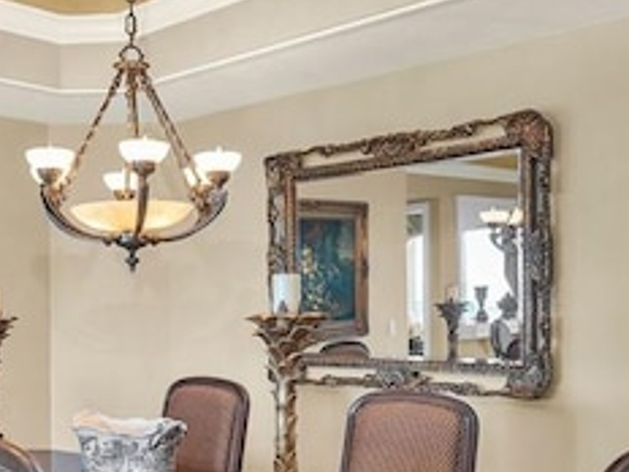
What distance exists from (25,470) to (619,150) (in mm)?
2504

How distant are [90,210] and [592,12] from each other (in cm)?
185

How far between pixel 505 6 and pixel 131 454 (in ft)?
6.53

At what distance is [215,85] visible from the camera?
4.33 m

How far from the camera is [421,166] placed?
3.91 m

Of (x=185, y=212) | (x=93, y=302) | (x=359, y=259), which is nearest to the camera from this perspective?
(x=185, y=212)

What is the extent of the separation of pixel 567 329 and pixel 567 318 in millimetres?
40

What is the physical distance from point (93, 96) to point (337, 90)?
46.7 inches

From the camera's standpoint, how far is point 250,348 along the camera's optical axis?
446 cm

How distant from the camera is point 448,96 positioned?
3.90 metres

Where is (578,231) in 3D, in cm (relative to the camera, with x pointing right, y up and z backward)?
(94, 0, -355)

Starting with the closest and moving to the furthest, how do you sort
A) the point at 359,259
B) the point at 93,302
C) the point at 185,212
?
the point at 185,212
the point at 359,259
the point at 93,302

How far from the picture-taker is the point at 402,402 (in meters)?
2.90

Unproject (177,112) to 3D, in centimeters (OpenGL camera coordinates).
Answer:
(-71, 63, -479)

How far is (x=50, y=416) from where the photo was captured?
15.9 ft

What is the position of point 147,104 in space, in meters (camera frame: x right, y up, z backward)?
(-0.85, 0.66, -4.69)

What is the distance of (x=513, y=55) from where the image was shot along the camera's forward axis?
374 cm

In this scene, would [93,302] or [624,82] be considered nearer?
[624,82]

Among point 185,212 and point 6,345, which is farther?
point 6,345

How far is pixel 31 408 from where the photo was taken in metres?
4.77

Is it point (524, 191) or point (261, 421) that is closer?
point (524, 191)

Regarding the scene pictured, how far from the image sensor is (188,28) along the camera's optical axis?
4.21 m

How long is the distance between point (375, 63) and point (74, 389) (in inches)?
91.8
